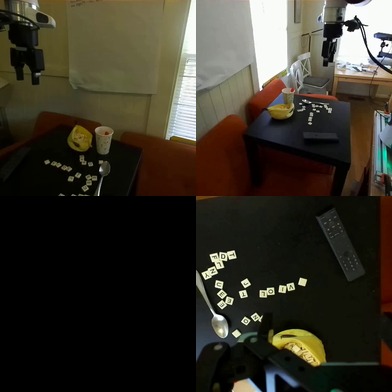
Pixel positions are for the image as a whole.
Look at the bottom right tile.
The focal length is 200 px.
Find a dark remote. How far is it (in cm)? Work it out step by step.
Pixel: (341, 244)
Edge pixels: (325, 212), (358, 277)
Size in pixels = sqrt((358 - 325)**2 + (277 - 212)**2) = 73 px
True size ~ 17.3 cm
Depth = focal length * true size / size in pixels = 200 * 17.3 / 73 = 47.4 cm
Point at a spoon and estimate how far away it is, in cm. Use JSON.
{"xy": [220, 325], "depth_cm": 53.0}
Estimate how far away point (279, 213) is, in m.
0.452
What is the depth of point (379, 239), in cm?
47.3
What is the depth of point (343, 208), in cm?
45.2
